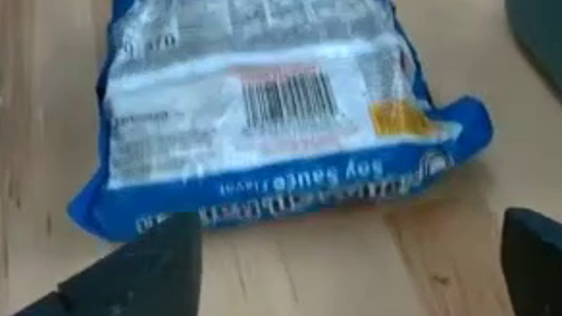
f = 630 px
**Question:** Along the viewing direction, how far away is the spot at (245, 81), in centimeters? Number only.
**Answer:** 21.7

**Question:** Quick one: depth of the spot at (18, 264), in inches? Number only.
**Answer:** 8.1

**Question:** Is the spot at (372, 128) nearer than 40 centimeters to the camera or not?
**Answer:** Yes

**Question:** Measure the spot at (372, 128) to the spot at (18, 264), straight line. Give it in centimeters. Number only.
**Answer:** 12.3

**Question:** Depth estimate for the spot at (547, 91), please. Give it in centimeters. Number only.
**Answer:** 25.4

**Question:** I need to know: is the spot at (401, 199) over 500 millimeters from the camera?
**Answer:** No

